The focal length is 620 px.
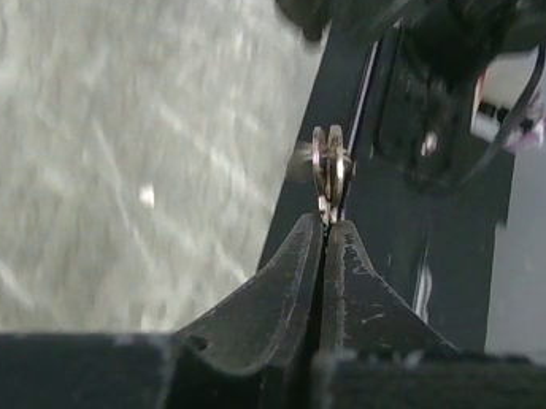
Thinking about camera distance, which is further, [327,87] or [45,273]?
[327,87]

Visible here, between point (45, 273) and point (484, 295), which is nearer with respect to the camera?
point (45, 273)

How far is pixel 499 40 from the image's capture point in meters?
0.366

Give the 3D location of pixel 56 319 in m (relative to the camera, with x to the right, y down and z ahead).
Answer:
(-0.107, 0.057, 0.332)

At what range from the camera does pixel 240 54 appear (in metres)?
0.420

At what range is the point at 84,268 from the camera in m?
0.345

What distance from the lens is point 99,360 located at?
0.118 feet

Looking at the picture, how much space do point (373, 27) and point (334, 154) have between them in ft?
0.096

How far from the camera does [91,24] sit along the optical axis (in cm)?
39.4

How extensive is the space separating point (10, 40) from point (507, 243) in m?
0.345

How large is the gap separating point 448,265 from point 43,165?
0.833 ft

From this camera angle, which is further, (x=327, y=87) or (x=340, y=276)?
(x=327, y=87)

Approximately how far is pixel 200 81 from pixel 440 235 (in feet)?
0.618

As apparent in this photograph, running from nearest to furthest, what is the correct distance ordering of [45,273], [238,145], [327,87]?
[45,273] → [238,145] → [327,87]

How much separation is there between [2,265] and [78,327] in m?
0.049

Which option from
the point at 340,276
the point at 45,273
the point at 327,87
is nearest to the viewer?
the point at 340,276

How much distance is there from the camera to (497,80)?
0.479 meters

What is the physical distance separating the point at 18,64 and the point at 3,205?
0.086 metres

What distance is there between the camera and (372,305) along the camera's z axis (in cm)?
9.2

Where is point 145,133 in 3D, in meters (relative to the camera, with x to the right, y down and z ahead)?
(-0.075, -0.043, 0.380)

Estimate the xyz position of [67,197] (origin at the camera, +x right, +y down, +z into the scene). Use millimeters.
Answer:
(-110, -5, 355)

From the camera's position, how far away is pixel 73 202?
354mm

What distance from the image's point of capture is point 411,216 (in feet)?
1.352
